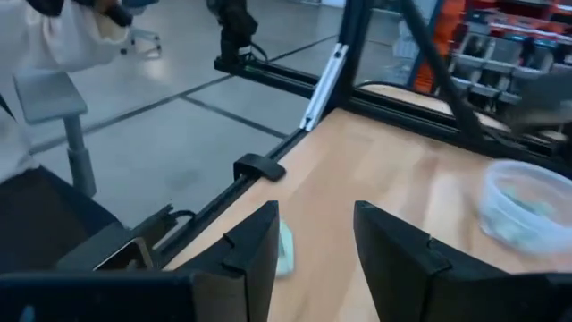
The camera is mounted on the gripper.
Input: Suppose the black frame rail at (x=218, y=198) was the goal and the gripper had been traveling to the left as the camera sees it. Has it stopped short or overshot?
Output: Stopped short.
Input: If the gripper moved sideways into the black frame rail at (x=218, y=198), which side of the gripper, right or left, would lead into the contact, as the camera sees it?
Output: Left.
